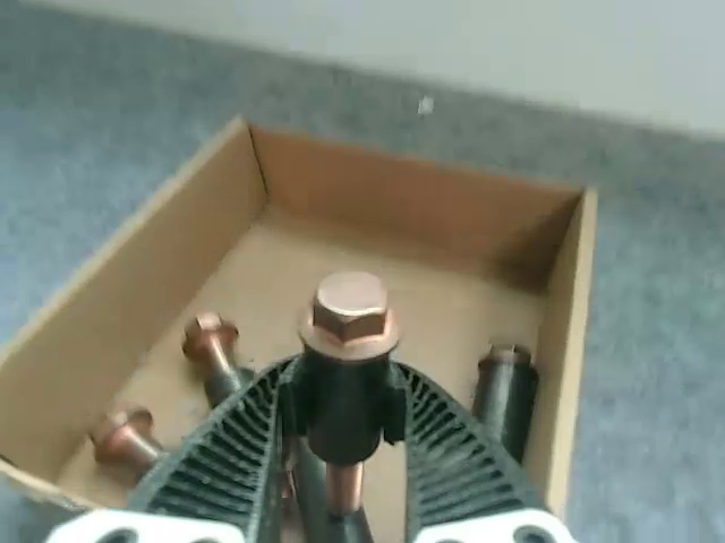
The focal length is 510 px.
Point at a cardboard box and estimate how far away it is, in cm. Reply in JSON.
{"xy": [482, 255], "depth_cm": 23.4}
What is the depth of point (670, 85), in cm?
29.5
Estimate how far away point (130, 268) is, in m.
0.18
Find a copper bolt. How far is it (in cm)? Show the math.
Pixel: (121, 438)
Edge pixels: (116, 412), (134, 470)
Span in the image = sqrt((134 - 116)^2 + (470 - 412)^2) = 61 px
Real span ≈ 2.0 cm
Distance = focal length * real span / span in the image = 510 * 2.0 / 61 = 16.7 cm
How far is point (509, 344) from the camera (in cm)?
20.3
